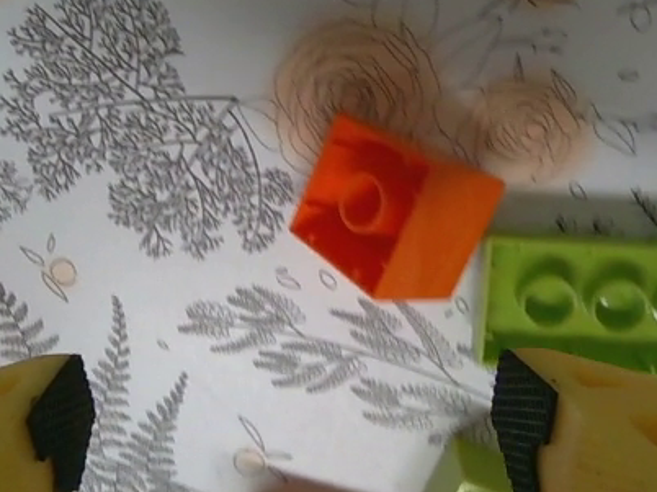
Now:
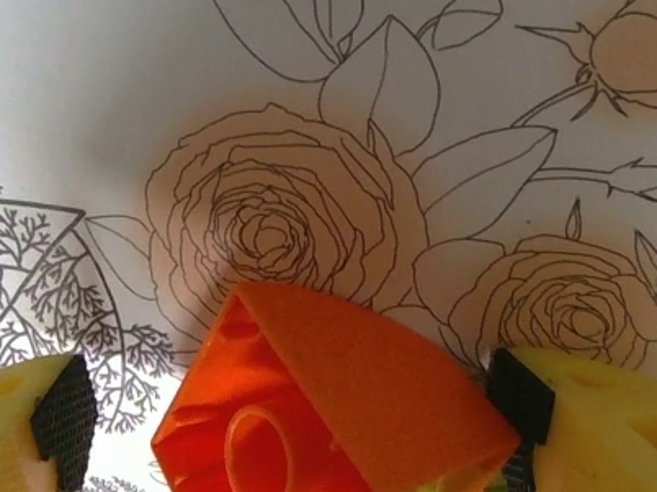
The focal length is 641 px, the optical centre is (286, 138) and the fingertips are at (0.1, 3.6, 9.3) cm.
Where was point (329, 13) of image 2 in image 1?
out of view
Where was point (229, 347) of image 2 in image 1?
[339, 154]
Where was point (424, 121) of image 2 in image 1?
[430, 21]
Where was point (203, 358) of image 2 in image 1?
[319, 168]
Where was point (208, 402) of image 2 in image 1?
[323, 197]
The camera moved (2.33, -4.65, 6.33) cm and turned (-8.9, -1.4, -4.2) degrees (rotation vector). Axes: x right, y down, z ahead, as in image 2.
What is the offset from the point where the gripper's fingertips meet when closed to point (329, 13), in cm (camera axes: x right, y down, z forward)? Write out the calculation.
Match in image 1: out of view, so can't triangulate
Depth ~ 8.1 cm
Right of the camera = (x - centre x) * depth / focal length = (329 - 286) * 8.1 / 641 = 0.5 cm
Down from the camera = (y - centre y) * depth / focal length = (13 - 138) * 8.1 / 641 = -1.6 cm
From the fingertips = (right, down, depth) - fingertips = (0.5, -1.6, 8.1) - (0.1, 3.6, 9.3) = (0.4, -5.2, -1.2) cm
Would the fingertips close on that exact spot? no
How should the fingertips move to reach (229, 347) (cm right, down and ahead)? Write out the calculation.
Match in image 1: (339, 154)
Lens distortion: small
With the camera's turn undone = (339, 154) rotated by (8.9, 1.4, 4.2) degrees = (358, 58)
Shift in y = 58 - 347 = -289 px
Pixels from centre = 58 - 138 = -80 px
Depth = (focal length * move down - pixels from centre * move ahead) / shift = (641 * (-4.65) - (-80) * 6.33) / (-289) = (-2980.65 - (-506.4)) / (-289) = -2474.25 / (-289) = 8.6 cm
Right of the camera = (x - centre x) * depth / focal length = (229 - 286) * 8.6 / 641 = -0.8 cm
Down from the camera = (y - centre y) * depth / focal length = (347 - 138) * 8.6 / 641 = 2.8 cm
From the fingertips = (right, down, depth) - fingertips = (-0.8, 2.8, 8.6) - (0.1, 3.6, 9.3) = (-0.9, -0.8, -0.7) cm
Would the fingertips close on that exact spot? maybe
